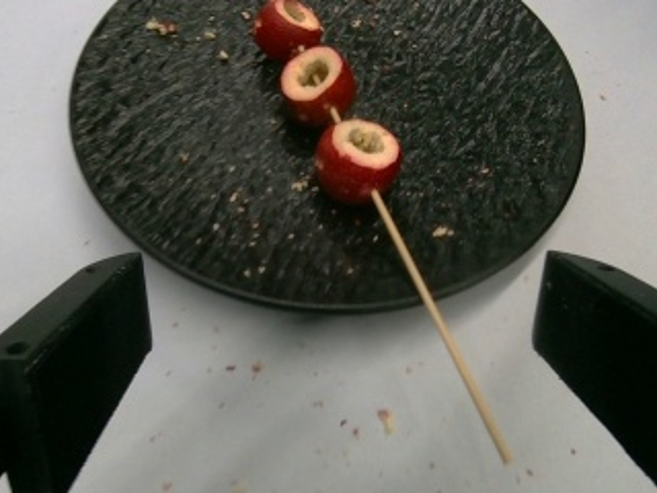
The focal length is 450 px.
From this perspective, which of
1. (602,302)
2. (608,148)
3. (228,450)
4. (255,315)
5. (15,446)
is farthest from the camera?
(608,148)

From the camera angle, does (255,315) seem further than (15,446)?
Yes

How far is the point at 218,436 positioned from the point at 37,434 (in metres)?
0.090

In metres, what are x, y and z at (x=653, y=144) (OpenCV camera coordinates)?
(0.147, -0.046, 0.212)

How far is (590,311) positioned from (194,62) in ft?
0.594

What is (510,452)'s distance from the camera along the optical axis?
14.7cm

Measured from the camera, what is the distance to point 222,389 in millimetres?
147

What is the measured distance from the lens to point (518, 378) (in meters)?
0.158

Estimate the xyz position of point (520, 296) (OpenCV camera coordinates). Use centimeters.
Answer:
(7.2, 1.9, 17.2)

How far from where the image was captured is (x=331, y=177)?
161 millimetres

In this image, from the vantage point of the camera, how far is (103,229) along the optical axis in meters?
0.169

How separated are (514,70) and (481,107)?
24 mm

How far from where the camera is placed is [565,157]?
176mm

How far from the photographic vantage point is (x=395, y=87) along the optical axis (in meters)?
0.203

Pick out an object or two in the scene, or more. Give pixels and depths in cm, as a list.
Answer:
- thin wooden stick [436,317]: 14.5 cm

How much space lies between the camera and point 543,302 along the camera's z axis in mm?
99

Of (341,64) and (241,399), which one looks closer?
(241,399)

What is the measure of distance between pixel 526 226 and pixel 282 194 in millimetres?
88
